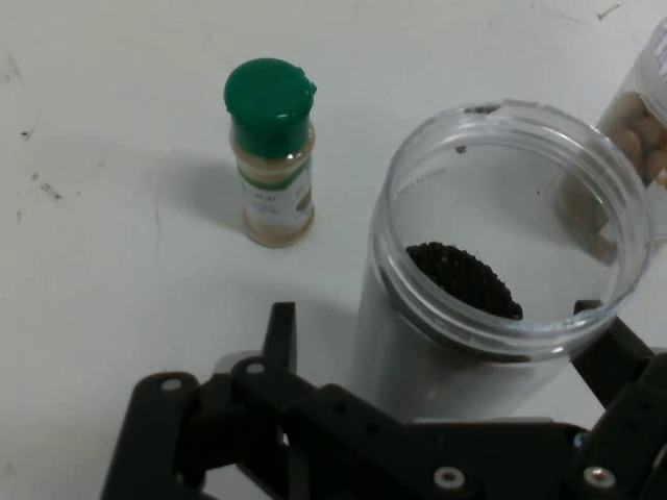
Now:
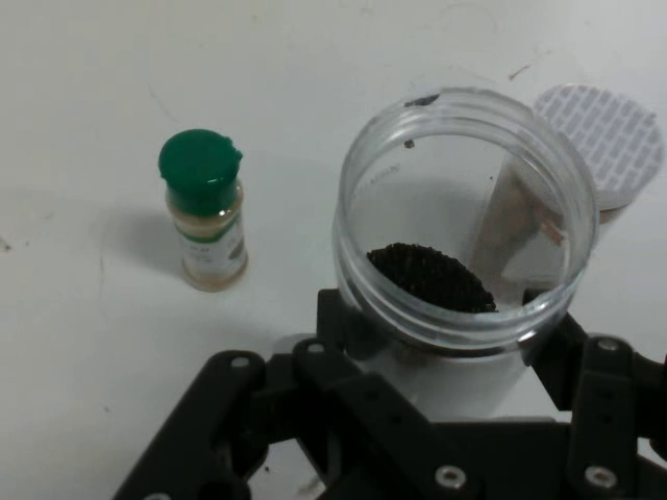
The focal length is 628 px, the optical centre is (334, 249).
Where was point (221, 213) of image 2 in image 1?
[290, 156]
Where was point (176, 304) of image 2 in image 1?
[236, 260]
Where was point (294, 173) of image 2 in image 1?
[362, 121]
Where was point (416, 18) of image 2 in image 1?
out of view
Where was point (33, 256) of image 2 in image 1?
[85, 206]
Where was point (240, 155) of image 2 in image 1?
[314, 88]
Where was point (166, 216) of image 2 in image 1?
[227, 163]
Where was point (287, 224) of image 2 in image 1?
[355, 176]
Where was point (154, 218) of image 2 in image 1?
[214, 166]
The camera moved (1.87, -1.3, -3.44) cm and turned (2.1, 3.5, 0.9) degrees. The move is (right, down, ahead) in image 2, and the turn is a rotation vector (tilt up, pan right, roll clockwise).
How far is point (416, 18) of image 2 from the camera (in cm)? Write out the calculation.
Same point in image 1: out of view, so can't triangulate
Depth by eye ≈ 49.4 cm
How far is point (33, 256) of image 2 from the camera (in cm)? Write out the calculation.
Same point in image 1: (85, 206)
Lens distortion: small
Corrected for the turn = (85, 206) rotated by (-2.1, -3.5, -0.9) degrees = (39, 233)
Shift in y = 233 - 256 = -23 px
Pixels from centre = 233 - 249 = -16 px
Depth = (focal length * move down - pixels from centre * move ahead) / shift = (628 * (-1.3) - (-16) * (-3.44)) / (-23) = (-816.4 - 55.04) / (-23) = -871.44 / (-23) = 37.9 cm
